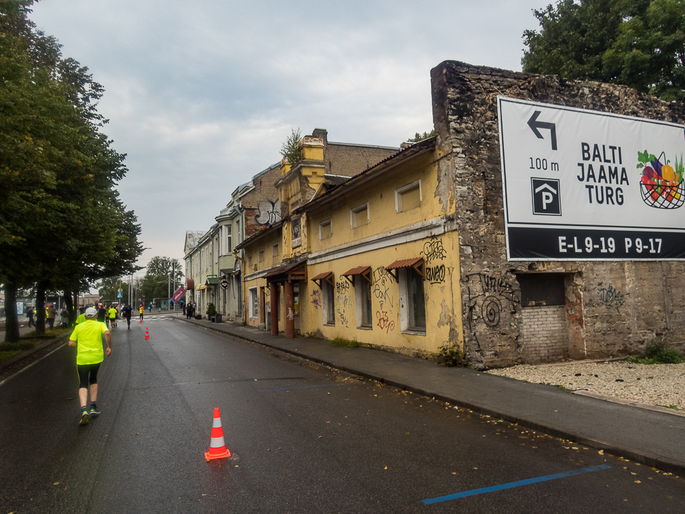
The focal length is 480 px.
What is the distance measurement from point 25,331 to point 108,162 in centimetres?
1865

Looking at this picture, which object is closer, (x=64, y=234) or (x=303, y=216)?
(x=64, y=234)

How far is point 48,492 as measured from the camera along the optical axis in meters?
4.54

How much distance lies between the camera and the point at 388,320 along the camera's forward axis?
46.9ft

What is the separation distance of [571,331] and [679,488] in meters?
8.07

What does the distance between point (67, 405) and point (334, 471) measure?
5.99 meters

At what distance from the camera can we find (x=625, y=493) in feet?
14.0

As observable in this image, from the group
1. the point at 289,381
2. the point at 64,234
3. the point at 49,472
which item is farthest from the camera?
the point at 64,234

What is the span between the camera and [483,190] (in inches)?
449

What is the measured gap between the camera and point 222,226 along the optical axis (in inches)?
1537

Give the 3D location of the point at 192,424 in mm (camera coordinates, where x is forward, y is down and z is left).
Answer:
(6922, 2395, 2147)

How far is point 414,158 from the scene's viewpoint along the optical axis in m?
12.5

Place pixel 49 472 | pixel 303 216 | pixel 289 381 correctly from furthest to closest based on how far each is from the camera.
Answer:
pixel 303 216, pixel 289 381, pixel 49 472

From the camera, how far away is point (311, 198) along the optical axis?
21141 millimetres

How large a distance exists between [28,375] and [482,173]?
41.3 ft

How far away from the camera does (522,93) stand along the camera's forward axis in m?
12.1

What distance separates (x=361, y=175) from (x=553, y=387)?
8372mm

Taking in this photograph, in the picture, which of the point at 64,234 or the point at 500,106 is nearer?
the point at 500,106

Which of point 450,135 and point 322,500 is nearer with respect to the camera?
point 322,500

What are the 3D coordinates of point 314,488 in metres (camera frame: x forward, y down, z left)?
(4.48, 2.14, 0.26)

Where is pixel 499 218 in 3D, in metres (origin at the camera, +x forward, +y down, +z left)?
(11.42, -0.90, -3.70)

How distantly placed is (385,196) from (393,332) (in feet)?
13.2

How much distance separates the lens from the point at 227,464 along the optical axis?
516 centimetres
